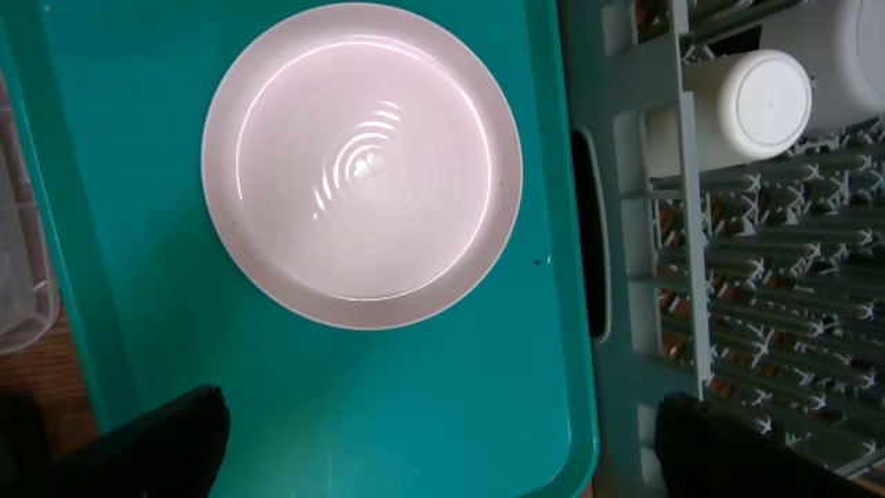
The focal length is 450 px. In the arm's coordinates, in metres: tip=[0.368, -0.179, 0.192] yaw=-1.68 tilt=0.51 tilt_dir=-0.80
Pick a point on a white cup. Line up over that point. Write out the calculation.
White cup: at (751, 89)
Going straight down, the gripper lands at: (335, 283)
Offset right in the picture ≈ 0.198 m
Offset up in the picture ≈ 0.109 m
Picture right, in the arm's axes = (cos(yaw), sin(yaw)) = (cos(-1.68), sin(-1.68)) = (-0.109, -0.994)
Picture up, in the arm's axes = (-sin(yaw), cos(yaw)) = (0.994, -0.109)
Move = offset right × picture right + offset up × picture up = 0.198 × (-0.109, -0.994) + 0.109 × (0.994, -0.109) = (0.087, -0.209) m
Target = tip + move = (0.368, -0.179) + (0.087, -0.209) = (0.455, -0.388) m
Distance to move = √(0.087² + (-0.209)²) = 0.226 m
Lined up already (within 0.02 m)? 0.226 ≥ 0.02, so no
